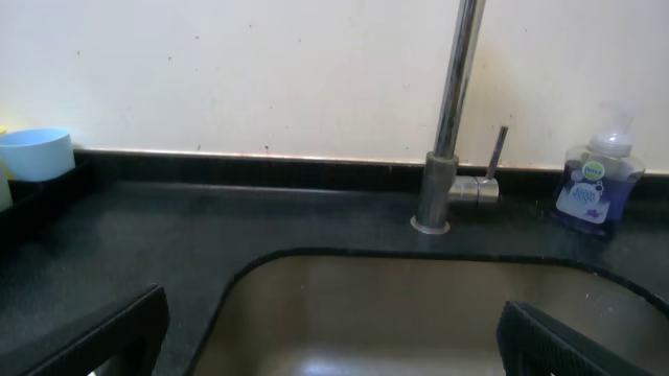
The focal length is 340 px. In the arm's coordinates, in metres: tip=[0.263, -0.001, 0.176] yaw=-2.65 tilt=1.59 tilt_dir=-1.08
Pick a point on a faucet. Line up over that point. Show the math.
Faucet: pixel (451, 124)
Where the gripper would land: below the picture
Error right in the picture ≈ 0.120 m
Error up in the picture ≈ 0.284 m
Picture right, in the arm's axes = (cos(yaw), sin(yaw)) = (cos(-2.65), sin(-2.65)) = (-0.882, -0.472)
Picture up, in the arm's axes = (-sin(yaw), cos(yaw)) = (0.472, -0.882)
Move = error right × picture right + error up × picture up = 0.120 × (-0.882, -0.472) + 0.284 × (0.472, -0.882) = (0.028, -0.307) m
Goal = tip + move = (0.263, -0.001) + (0.028, -0.307) = (0.291, -0.308) m
Length of the move = √(0.028² + (-0.307)²) = 0.308 m
Lined up before the move (within 0.02 m)? 0.308 ≥ 0.02, so no
